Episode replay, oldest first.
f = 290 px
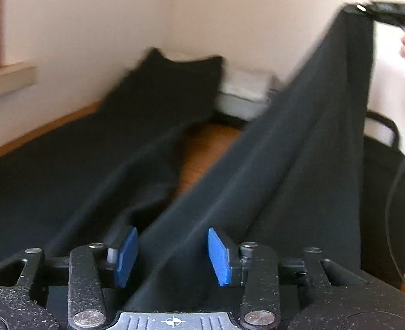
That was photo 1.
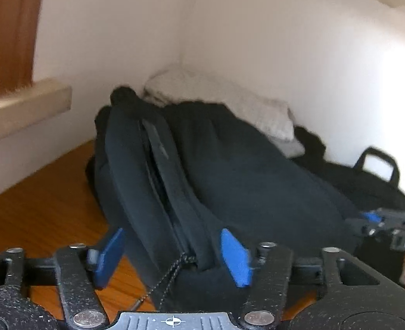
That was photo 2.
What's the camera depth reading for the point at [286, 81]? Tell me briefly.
About 735 millimeters.
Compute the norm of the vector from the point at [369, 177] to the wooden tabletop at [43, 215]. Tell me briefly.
Roughly 777 millimeters.
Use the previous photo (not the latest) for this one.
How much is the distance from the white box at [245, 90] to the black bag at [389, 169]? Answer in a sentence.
It comes to 492 millimeters.
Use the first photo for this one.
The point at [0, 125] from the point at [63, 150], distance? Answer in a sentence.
It comes to 97 millimeters.
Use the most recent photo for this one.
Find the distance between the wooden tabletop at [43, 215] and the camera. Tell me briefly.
Roughly 250 millimeters.
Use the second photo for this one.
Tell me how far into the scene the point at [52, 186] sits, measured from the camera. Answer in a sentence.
It's 294 millimeters away.
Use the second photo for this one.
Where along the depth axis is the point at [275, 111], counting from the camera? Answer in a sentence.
It's roughly 591 millimeters from the lens.
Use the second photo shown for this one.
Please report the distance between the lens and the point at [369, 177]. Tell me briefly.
Maybe 715 millimeters.
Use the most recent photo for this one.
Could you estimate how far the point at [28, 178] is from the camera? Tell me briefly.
Around 286 millimeters.
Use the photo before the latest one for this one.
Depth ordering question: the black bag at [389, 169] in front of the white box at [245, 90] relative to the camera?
No
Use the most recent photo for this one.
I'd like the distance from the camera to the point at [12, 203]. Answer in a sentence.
The point at [12, 203] sits about 246 millimeters away.
